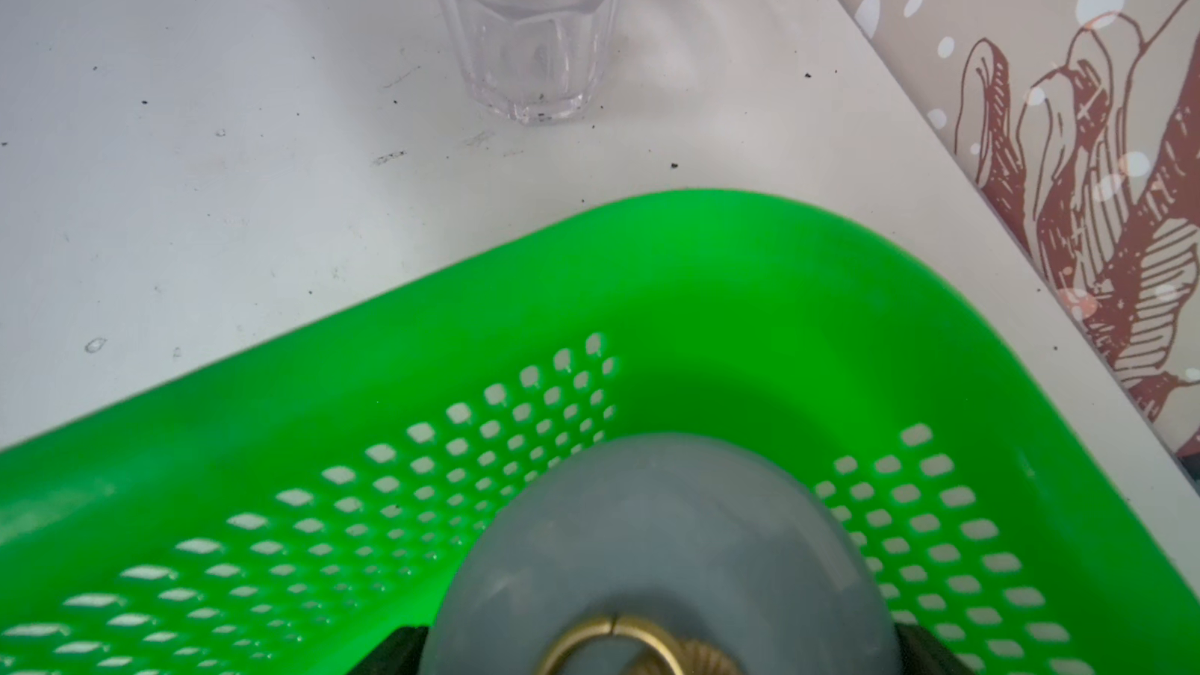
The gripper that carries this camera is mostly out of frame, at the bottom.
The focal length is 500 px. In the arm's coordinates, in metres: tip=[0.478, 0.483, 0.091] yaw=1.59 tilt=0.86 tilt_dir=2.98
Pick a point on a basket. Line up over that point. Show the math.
Basket: at (710, 270)
Where the gripper would land: (655, 651)
Error right in the picture ≈ 0.006 m
Error up in the picture ≈ 0.064 m
Picture right, in the arm's axes = (cos(yaw), sin(yaw)) = (cos(1.59), sin(1.59)) = (-0.019, 1.000)
Picture up, in the arm's axes = (-sin(yaw), cos(yaw)) = (-1.000, -0.019)
Move = error right · picture right + error up · picture up = 0.006 · (-0.019, 1.000) + 0.064 · (-1.000, -0.019) = (-0.064, 0.005) m
Target = tip + move = (0.478, 0.483) + (-0.064, 0.005) = (0.414, 0.488) m
Length of the move = √((-0.064)² + 0.005²) = 0.064 m
Lined up already (within 0.02 m)? 0.064 ≥ 0.02, so no
